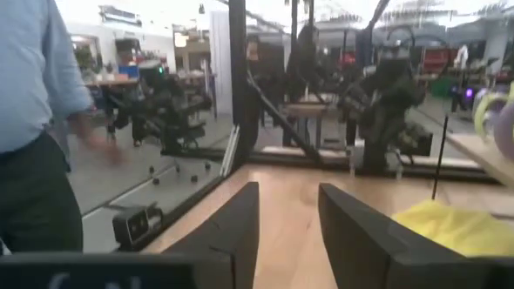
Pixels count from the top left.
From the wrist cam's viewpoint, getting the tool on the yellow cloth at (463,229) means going down.
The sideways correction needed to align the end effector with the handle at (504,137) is twenty-two centimetres right.
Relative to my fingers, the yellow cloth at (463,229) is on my right.
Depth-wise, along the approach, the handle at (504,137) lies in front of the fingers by sixteen centimetres.
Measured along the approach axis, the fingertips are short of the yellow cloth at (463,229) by twenty-six centimetres.
